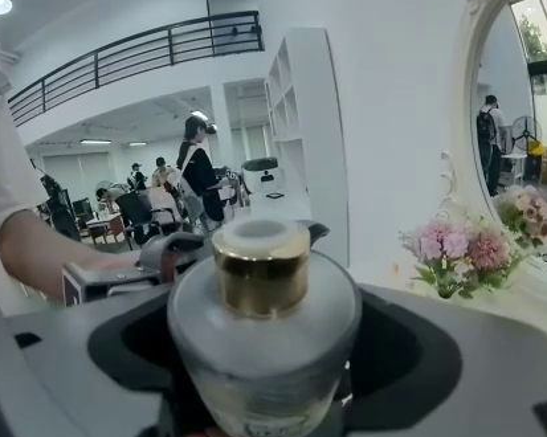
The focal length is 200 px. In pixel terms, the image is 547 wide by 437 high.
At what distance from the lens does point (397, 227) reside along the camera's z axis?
72.3cm

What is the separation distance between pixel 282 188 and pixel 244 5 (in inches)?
142.71

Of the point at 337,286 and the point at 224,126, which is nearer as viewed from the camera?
the point at 337,286

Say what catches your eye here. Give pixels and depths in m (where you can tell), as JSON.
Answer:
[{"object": "flat white cap", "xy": [261, 240]}, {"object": "bottle", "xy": [264, 362]}, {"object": "shiny gold collar", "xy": [261, 284], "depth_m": 0.071}]

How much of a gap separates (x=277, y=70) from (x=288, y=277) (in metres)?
1.62

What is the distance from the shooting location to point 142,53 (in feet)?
7.45

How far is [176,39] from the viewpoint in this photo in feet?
7.57

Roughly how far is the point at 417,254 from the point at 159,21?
4452mm

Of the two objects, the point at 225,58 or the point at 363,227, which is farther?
the point at 225,58

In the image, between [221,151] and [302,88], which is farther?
[221,151]

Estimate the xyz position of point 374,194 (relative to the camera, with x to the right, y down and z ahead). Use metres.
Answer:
(0.463, -0.103, 0.862)

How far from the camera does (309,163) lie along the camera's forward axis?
3.501 ft

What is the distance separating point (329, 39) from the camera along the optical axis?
2.665 feet

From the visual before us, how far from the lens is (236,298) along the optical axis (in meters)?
0.07

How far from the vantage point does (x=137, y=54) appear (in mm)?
2258

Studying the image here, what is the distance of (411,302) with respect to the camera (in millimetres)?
77

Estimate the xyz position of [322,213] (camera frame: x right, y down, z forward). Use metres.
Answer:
(0.293, -0.024, 1.183)

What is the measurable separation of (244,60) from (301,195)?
2481mm
